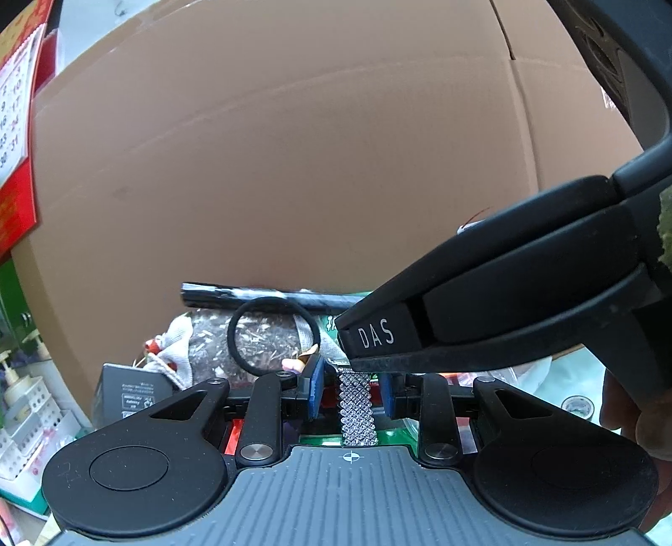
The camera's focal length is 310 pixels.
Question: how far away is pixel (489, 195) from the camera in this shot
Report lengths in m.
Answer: 0.26

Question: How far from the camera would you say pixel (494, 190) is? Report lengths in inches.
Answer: 10

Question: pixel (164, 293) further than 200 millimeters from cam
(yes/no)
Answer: Yes

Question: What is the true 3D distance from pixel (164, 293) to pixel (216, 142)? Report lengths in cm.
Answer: 15

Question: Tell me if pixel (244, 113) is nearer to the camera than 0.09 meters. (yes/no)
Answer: No

